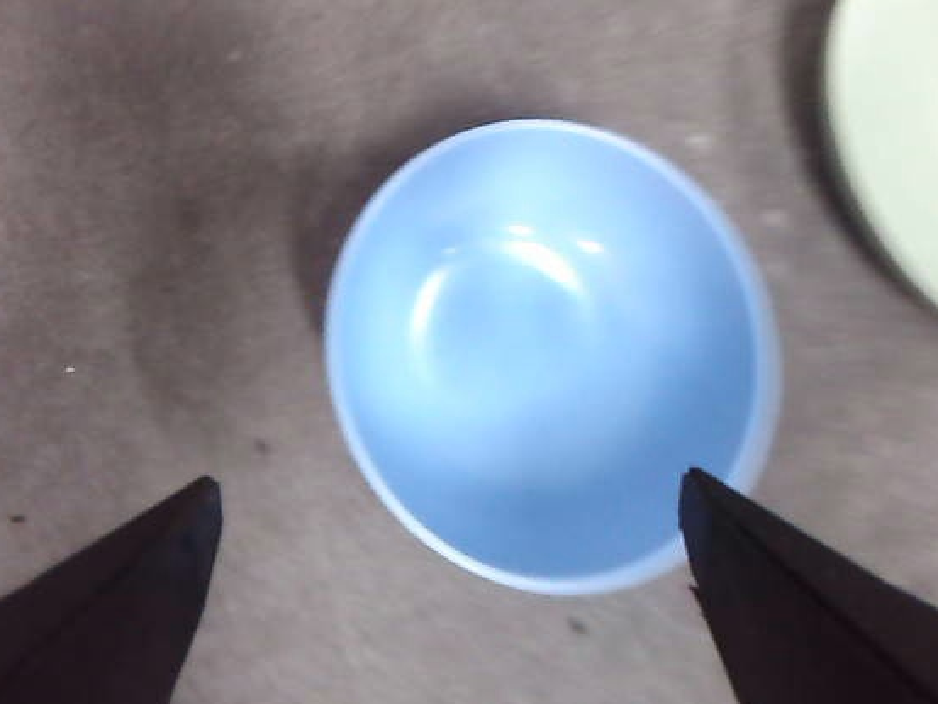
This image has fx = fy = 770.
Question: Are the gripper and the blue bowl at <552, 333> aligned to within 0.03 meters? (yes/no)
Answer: No.

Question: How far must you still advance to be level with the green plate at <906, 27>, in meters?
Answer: 0.253 meters.

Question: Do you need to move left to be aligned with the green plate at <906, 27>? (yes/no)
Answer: No.

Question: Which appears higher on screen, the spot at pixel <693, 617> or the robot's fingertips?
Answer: The robot's fingertips.

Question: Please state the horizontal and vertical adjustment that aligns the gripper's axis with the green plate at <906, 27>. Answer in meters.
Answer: 0.196 meters to the right / 0.068 meters up.

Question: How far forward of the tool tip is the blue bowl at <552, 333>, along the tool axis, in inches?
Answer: 5.8 inches.

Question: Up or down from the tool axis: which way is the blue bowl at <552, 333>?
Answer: Down.

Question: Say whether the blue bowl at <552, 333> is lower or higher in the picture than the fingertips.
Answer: Higher.

